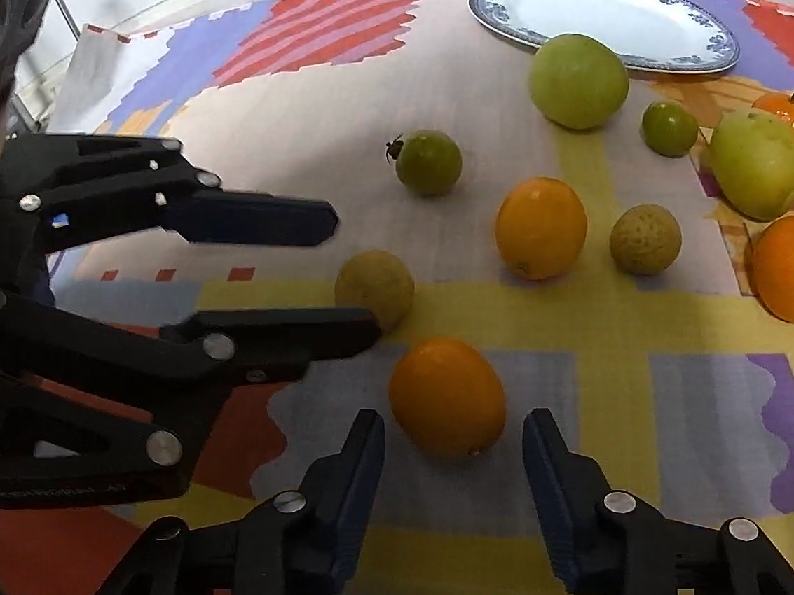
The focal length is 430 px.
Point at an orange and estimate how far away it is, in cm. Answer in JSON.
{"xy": [448, 395], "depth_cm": 11.0}
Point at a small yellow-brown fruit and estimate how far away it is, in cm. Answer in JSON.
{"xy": [378, 286], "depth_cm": 13.8}
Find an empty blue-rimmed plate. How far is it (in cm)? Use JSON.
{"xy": [602, 17], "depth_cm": 28.0}
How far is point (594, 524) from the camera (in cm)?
7.0
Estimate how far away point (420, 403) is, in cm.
11.0
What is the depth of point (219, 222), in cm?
12.2
